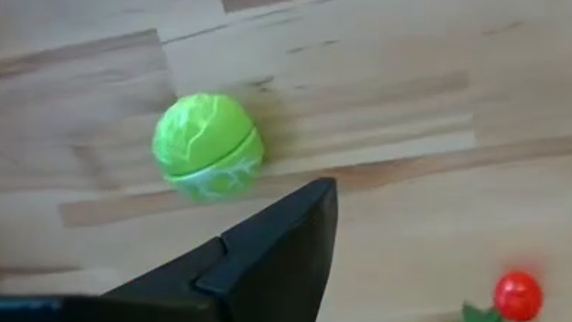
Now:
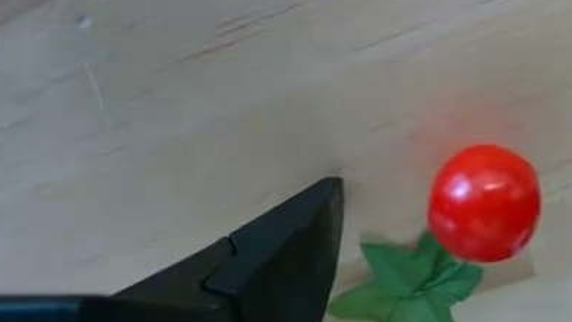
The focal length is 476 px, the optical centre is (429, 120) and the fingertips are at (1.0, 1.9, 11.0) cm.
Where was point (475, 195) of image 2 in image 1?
[513, 289]
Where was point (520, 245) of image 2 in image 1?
[532, 316]
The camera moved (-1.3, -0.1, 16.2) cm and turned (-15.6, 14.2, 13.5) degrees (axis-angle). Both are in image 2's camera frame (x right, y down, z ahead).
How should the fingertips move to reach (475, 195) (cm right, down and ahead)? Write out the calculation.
In image 1: (513, 289)
Lens distortion: too large to triangulate
Depth ≈ 9.7 cm
Right of the camera = (x - centre x) · depth / focal length = (475 - 429) · 9.7 / 476 = 0.9 cm
Down from the camera = (y - centre y) · depth / focal length = (195 - 120) · 9.7 / 476 = 1.5 cm
From the fingertips = (right, down, depth) - fingertips = (0.9, 1.5, 9.7) - (1.0, 1.9, 11.0) = (-0.1, -0.4, -1.3) cm
If I closed now, would that point be between the fingertips? yes
